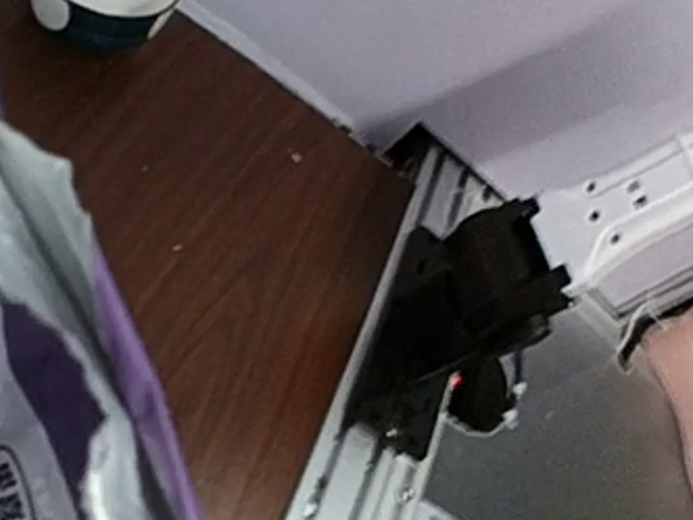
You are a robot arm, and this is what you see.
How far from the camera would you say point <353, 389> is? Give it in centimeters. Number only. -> 48.4
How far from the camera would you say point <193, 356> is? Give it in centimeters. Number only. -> 42.5
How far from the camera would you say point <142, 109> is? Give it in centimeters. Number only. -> 49.5
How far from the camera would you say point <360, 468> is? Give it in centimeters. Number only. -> 45.6
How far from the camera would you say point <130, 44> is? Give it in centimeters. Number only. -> 47.6
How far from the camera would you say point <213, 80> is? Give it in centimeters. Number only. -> 55.2
